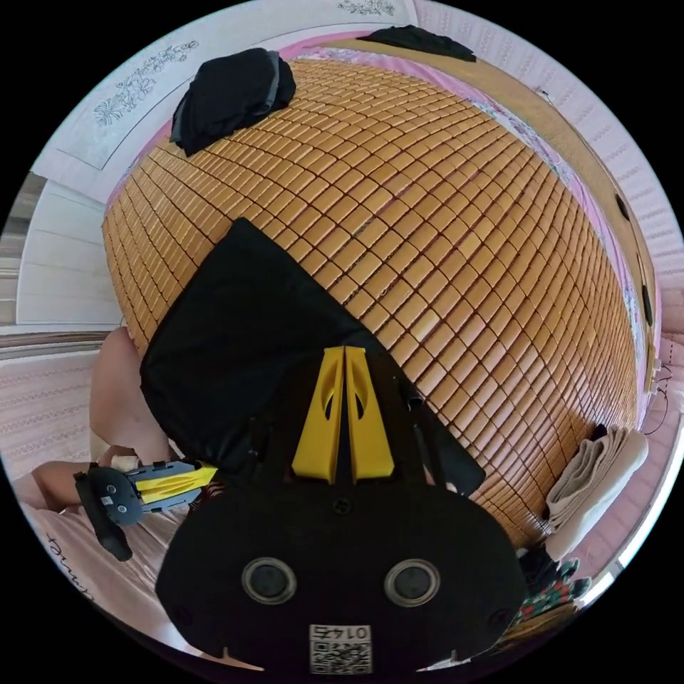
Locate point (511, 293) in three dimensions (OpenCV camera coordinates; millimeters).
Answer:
(261, -84, 233)

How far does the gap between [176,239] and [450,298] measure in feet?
1.587

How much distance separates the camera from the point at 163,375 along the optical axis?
0.272 meters

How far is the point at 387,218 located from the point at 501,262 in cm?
19.0

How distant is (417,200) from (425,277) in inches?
4.79

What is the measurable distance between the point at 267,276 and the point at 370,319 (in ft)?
0.476

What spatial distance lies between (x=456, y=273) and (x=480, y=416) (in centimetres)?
21.4

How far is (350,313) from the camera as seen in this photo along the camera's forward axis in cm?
24.8

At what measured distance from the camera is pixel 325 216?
24.6cm

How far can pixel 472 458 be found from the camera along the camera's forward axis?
0.775 feet

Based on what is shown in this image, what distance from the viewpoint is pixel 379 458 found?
0.061m

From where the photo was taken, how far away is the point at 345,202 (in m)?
0.242

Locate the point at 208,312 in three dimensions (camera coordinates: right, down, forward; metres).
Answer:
(-0.190, -0.051, 0.246)

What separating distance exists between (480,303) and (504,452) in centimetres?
25.4

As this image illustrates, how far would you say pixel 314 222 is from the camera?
0.249 meters

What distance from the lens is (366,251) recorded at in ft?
0.816

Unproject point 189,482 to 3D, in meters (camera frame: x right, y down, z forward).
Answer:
(-0.240, 0.213, 0.219)

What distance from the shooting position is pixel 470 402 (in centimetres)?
25.0
